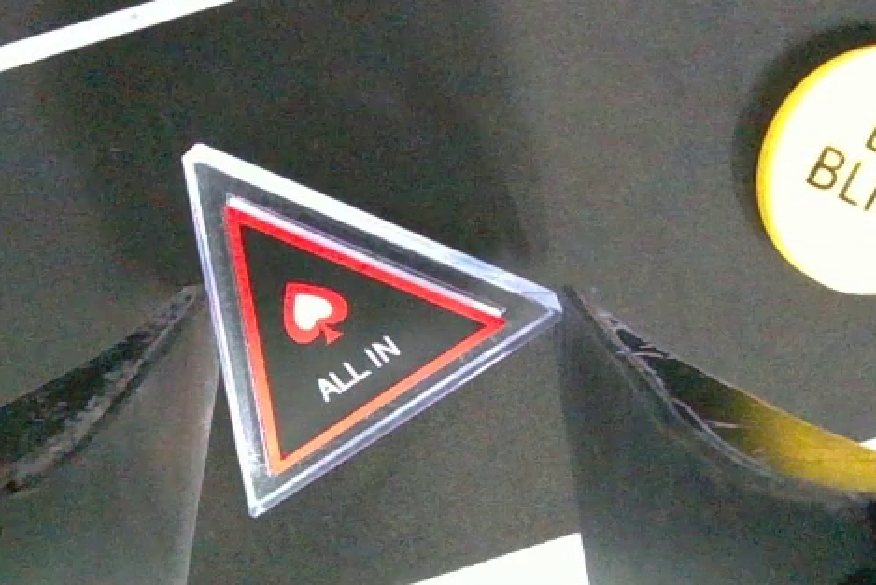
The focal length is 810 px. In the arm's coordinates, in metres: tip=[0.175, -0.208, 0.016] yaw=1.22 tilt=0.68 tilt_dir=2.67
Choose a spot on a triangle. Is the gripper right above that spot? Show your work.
Triangle: pixel (363, 316)
Where the gripper would land: (387, 289)
Gap right in the picture ≈ -0.004 m
Gap up in the picture ≈ -0.006 m
Picture right, in the arm's axes = (cos(yaw), sin(yaw)) = (cos(1.22), sin(1.22)) = (0.344, 0.939)
Picture up, in the arm's axes = (-sin(yaw), cos(yaw)) = (-0.939, 0.344)
Move = gap right × picture right + gap up × picture up = -0.004 × (0.344, 0.939) + (-0.006) × (-0.939, 0.344) = (0.004, -0.006) m
Target = tip + move = (0.175, -0.208) + (0.004, -0.006) = (0.179, -0.214) m
Distance to move = √(0.004² + (-0.006)²) = 0.007 m
Lined up (within 0.02 m)? 0.007 < 0.02, so yes
